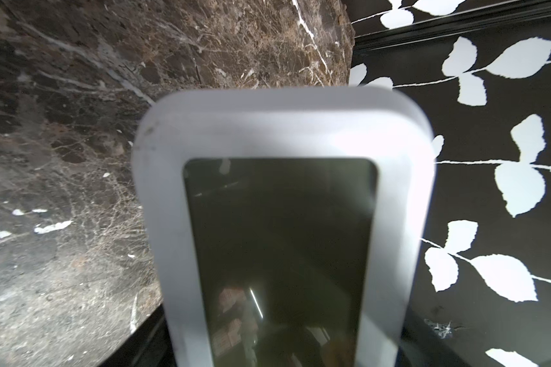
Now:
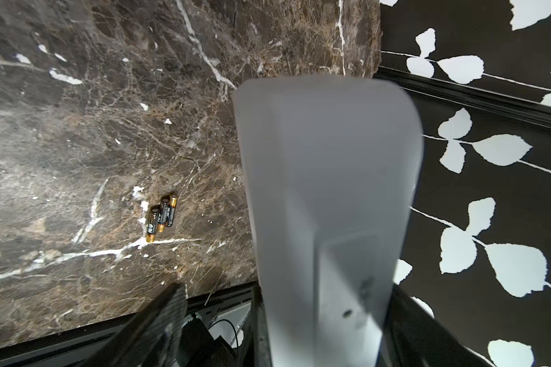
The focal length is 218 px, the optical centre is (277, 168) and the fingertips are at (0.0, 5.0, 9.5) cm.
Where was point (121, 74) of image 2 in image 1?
[108, 190]
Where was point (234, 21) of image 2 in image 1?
[198, 77]
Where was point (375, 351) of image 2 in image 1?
out of view
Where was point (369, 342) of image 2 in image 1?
out of view
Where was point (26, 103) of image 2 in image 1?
[23, 274]
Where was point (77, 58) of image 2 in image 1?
[56, 201]
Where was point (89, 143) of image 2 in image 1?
[103, 274]
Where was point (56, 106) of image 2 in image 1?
[55, 259]
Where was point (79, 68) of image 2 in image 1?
[63, 209]
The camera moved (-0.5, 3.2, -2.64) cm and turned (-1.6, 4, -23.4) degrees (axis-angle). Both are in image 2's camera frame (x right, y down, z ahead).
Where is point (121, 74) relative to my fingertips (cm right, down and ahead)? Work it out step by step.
Match in image 1: (108, 190)
Lens distortion: small, but non-square pixels can throw off triangulation
Depth ~ 19.1 cm
Right of the camera ~ -13.7 cm
Down from the camera ~ -7.7 cm
Offset = (right, down, depth) - fingertips = (-13.7, -7.7, 19.1) - (0.0, 5.0, 9.5) = (-13.7, -12.7, 9.6) cm
Would the fingertips close on that exact spot? no
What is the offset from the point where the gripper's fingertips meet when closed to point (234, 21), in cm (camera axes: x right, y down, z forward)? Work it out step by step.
Match in image 1: (198, 77)
Lens distortion: small, but non-square pixels can throw off triangulation
Depth ~ 24.9 cm
Right of the camera ~ -5.0 cm
Down from the camera ~ -15.7 cm
Offset = (right, down, depth) - fingertips = (-5.0, -15.7, 24.9) - (0.0, 5.0, 9.5) = (-5.0, -20.7, 15.4) cm
Would the fingertips close on that exact spot? no
